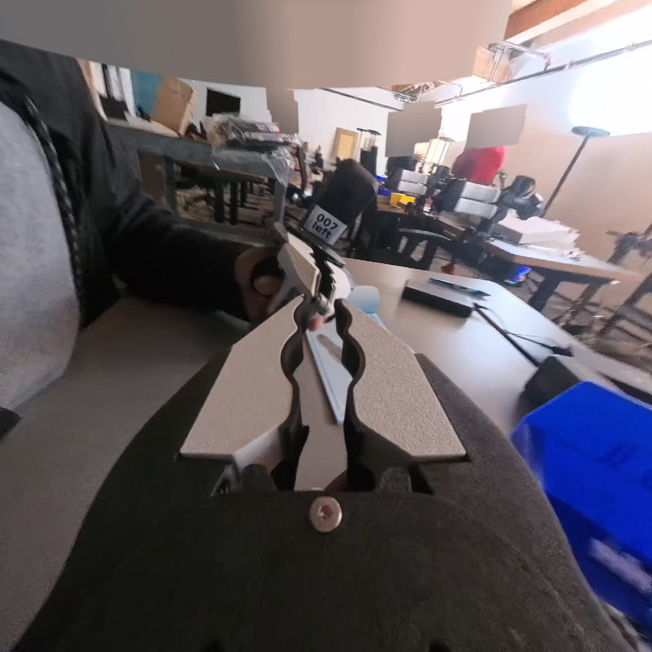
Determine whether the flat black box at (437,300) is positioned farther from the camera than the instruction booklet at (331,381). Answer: yes
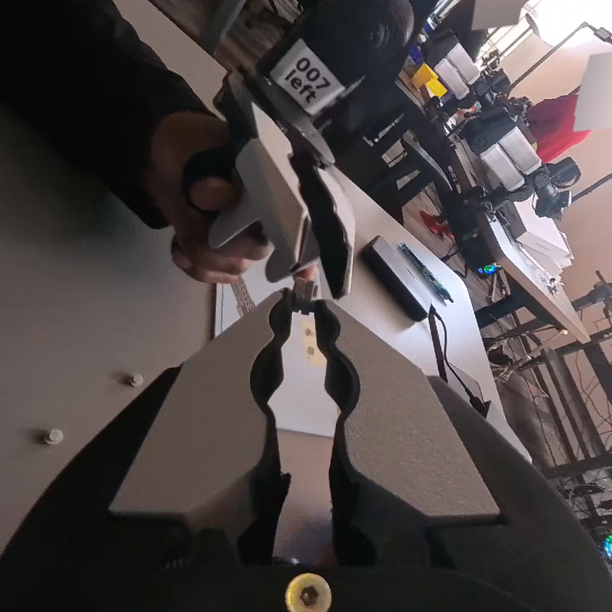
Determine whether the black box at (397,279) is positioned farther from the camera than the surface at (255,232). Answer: yes
